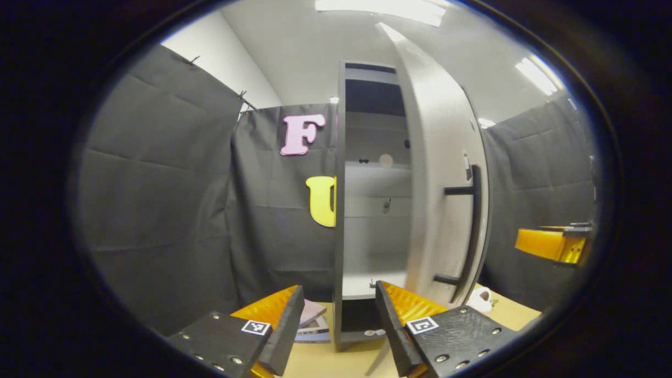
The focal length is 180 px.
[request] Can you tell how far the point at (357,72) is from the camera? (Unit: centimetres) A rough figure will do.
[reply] 38
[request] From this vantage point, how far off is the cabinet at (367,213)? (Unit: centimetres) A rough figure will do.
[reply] 61
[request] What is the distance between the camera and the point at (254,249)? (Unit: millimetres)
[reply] 865
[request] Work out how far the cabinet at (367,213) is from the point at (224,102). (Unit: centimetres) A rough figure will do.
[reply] 118
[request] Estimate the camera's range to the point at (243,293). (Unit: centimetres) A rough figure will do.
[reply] 79
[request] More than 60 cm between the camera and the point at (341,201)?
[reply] No.
